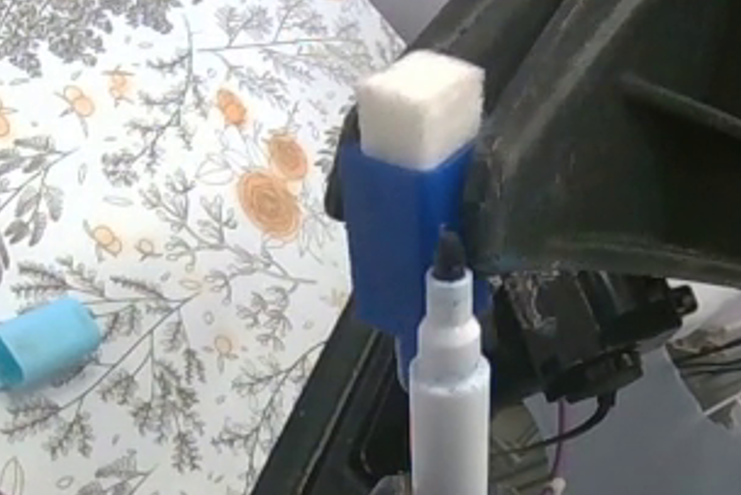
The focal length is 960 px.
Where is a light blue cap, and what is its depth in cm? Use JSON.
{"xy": [35, 347], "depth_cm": 34.2}
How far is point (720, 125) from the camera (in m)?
0.14
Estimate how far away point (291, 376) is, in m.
0.46
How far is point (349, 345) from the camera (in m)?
0.50
